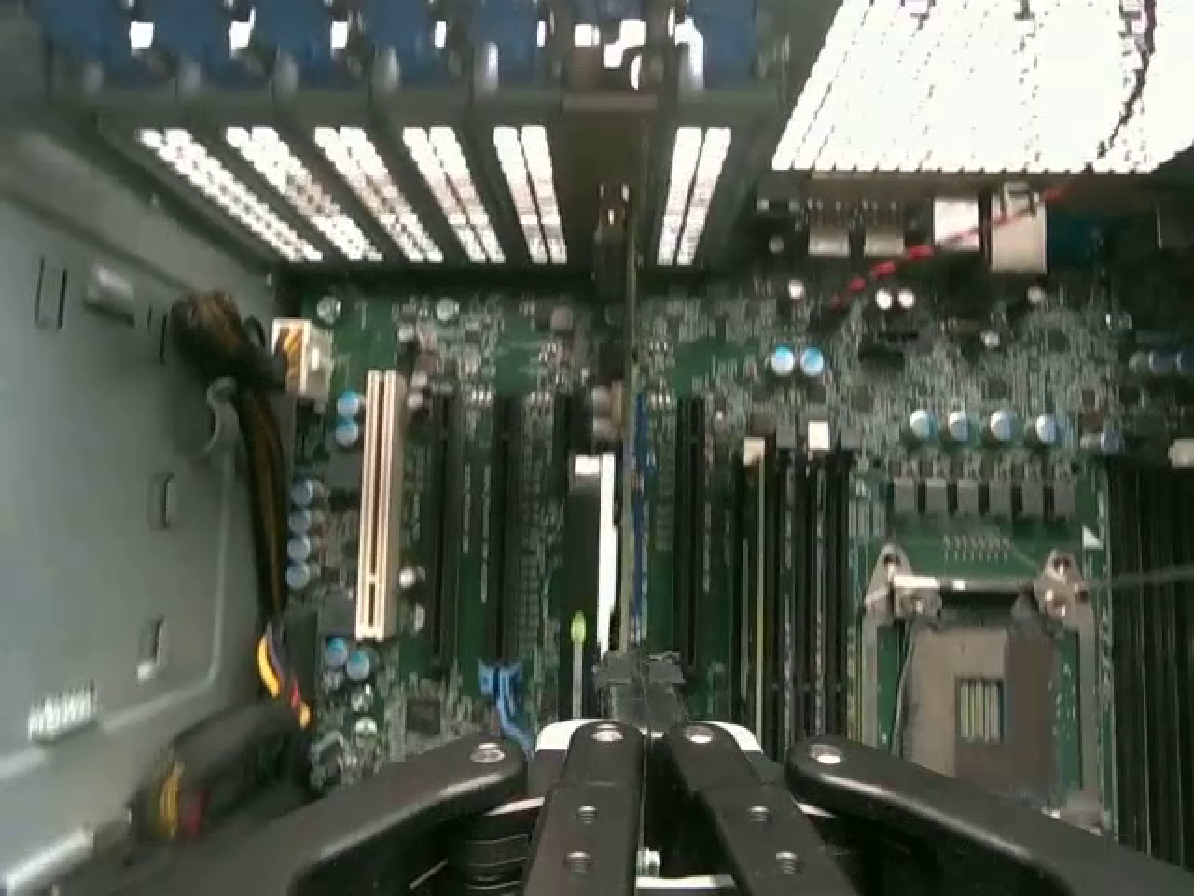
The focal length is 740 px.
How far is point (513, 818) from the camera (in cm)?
9.5
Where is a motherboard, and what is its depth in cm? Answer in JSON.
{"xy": [814, 495], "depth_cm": 24.2}
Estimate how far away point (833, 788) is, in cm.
9.5
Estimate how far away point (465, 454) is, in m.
0.250
